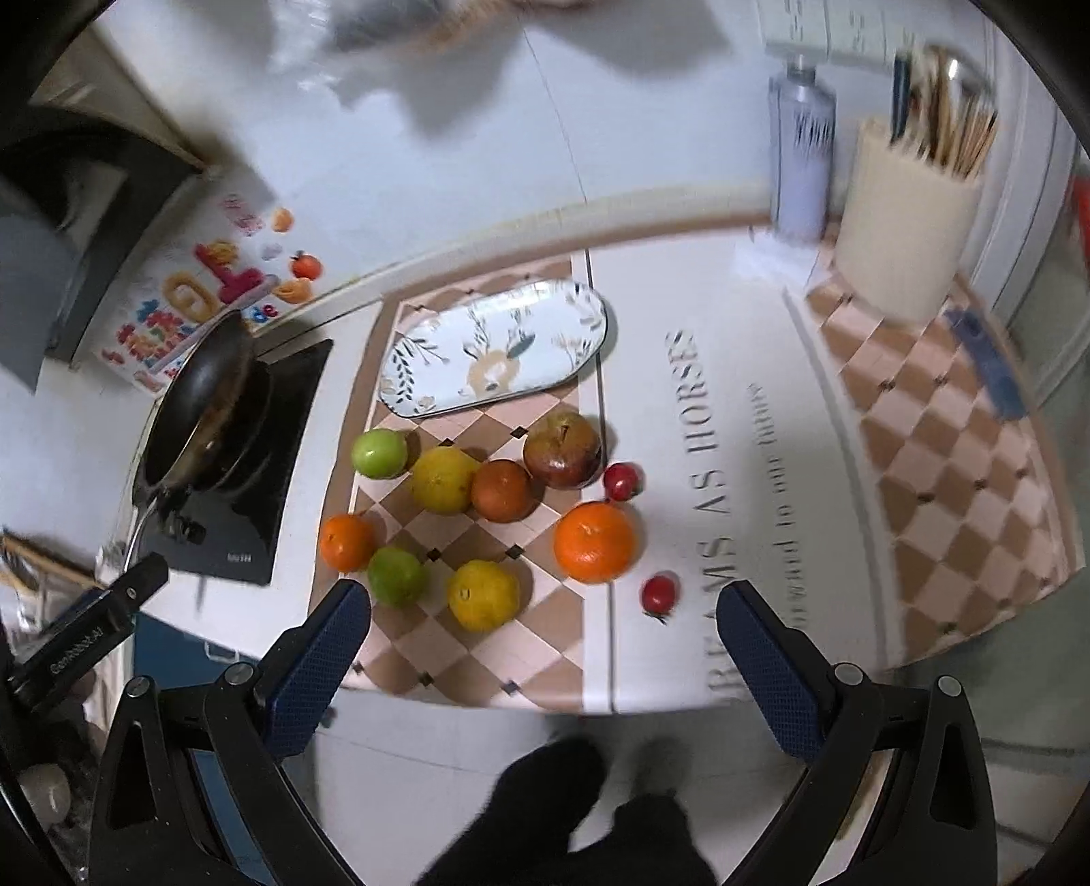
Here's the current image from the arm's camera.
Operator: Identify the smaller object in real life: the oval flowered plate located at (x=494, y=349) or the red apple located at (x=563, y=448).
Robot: the red apple
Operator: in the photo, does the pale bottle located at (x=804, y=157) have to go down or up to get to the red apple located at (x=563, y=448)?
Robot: down
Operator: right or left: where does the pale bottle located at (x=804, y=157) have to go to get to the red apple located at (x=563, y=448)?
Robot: left
